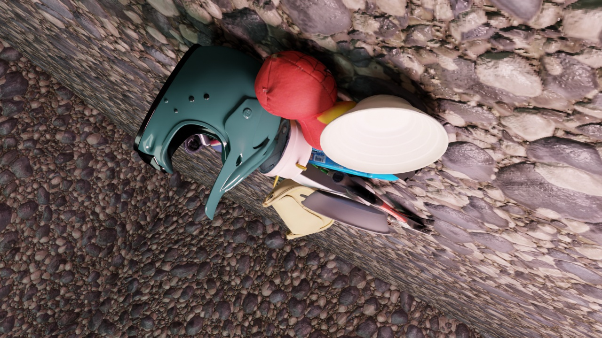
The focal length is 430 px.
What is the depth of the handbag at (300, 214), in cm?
138.3
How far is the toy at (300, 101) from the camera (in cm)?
67.8
